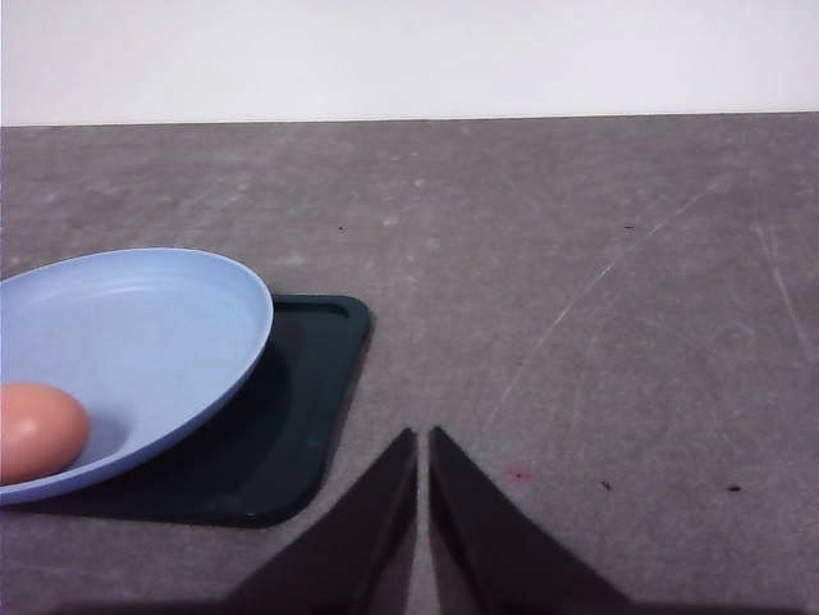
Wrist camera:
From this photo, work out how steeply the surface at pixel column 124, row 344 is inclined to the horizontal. around 4 degrees
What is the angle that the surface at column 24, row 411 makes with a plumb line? around 62 degrees
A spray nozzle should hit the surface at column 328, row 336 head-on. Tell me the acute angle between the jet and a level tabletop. around 89 degrees
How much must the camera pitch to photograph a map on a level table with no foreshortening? around 56 degrees
